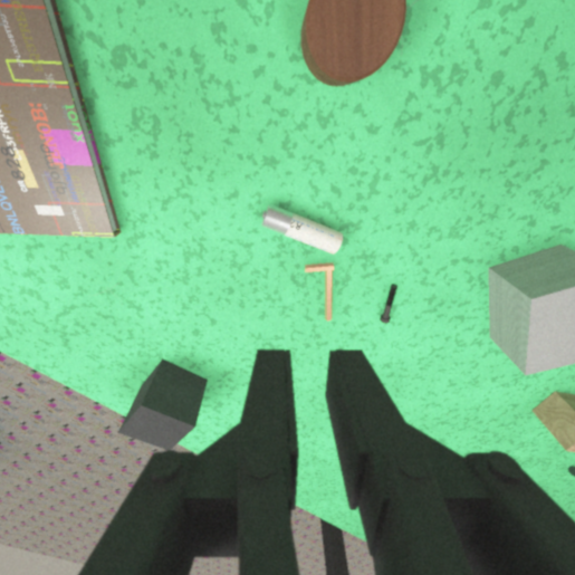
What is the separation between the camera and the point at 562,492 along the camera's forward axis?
1.346ft

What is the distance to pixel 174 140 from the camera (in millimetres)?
149

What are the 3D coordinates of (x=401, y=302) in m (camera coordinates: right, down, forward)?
(0.087, 0.011, 0.215)

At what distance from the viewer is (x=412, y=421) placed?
11.95 inches

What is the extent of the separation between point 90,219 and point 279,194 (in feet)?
0.378

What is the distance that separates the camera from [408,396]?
0.280 meters

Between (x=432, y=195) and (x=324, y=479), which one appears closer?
(x=432, y=195)

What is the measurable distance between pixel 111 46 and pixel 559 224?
0.278 metres

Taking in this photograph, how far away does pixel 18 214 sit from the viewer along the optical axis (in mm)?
158

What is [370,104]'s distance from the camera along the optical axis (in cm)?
14.4

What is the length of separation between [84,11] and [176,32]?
4.1cm

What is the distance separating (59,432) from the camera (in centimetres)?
167.1

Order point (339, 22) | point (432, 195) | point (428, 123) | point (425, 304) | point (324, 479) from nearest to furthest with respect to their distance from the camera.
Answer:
point (339, 22) < point (428, 123) < point (432, 195) < point (425, 304) < point (324, 479)

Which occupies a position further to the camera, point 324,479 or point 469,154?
point 324,479

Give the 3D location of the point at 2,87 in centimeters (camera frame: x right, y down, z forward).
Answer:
(-13.6, -9.6, 12.6)

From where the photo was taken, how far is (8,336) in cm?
22.1

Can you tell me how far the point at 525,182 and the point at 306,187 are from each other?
5.16 inches
